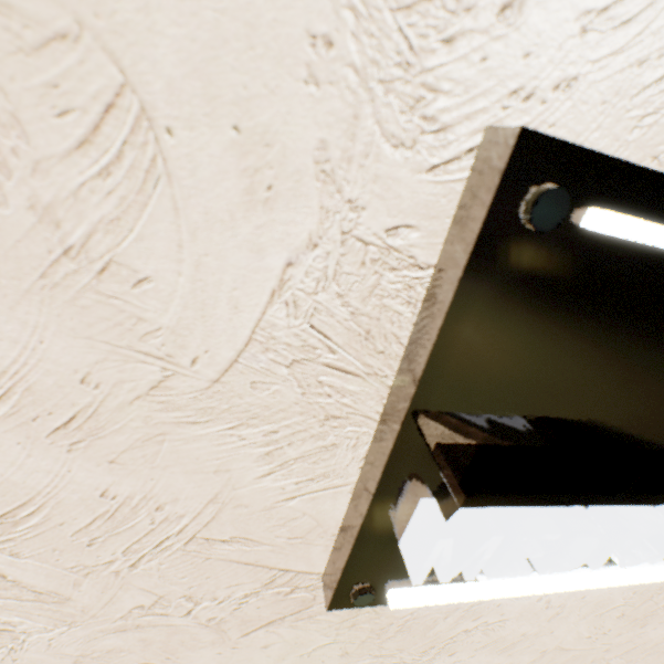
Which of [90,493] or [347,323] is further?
[90,493]

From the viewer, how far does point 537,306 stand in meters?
0.38

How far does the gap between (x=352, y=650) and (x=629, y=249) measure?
993mm

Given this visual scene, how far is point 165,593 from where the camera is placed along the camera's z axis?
597 mm

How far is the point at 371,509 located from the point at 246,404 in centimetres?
23

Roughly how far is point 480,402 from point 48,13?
0.52 m

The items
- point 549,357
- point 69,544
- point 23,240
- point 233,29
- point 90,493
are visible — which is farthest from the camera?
point 69,544

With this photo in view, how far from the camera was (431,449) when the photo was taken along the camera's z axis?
1.50 ft

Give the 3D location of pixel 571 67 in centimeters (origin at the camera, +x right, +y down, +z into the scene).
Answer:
(22, -24, 32)

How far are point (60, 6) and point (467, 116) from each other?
0.32 meters

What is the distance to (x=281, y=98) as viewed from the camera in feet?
0.96

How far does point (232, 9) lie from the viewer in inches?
10.3

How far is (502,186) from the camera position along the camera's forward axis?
12.0 inches

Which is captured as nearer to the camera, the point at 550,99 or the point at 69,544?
the point at 550,99

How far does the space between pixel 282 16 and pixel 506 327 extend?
1.14 ft

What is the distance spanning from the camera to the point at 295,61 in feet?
0.93

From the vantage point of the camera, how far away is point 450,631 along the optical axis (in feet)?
2.90

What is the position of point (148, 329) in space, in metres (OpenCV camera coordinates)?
(-0.19, 0.00, 0.37)

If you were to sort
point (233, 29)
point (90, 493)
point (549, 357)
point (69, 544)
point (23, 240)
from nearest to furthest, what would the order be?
1. point (233, 29)
2. point (23, 240)
3. point (549, 357)
4. point (90, 493)
5. point (69, 544)

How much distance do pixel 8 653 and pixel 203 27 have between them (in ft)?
3.10

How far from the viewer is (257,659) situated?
769 mm

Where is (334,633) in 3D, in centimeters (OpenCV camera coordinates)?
(1, 66, 78)

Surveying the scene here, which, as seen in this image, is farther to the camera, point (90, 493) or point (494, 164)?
point (90, 493)
